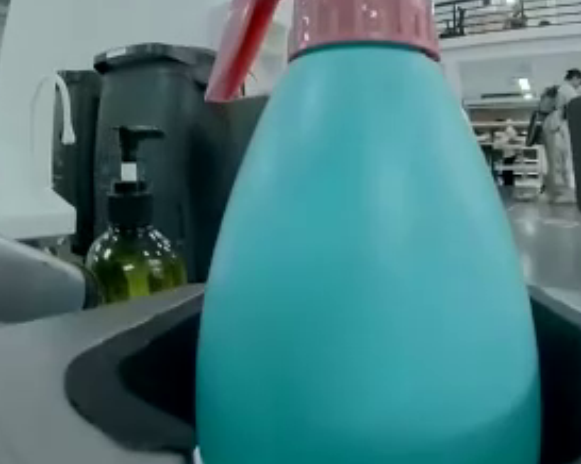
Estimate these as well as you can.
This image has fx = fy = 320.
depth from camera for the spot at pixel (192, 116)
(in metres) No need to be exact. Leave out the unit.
1.2

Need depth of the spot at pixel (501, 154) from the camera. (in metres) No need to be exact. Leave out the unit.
4.7

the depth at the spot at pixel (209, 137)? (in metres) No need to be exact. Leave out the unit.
1.2

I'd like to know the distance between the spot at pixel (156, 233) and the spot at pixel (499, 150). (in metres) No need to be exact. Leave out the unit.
5.9

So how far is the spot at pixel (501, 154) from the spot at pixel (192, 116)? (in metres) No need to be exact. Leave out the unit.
5.4

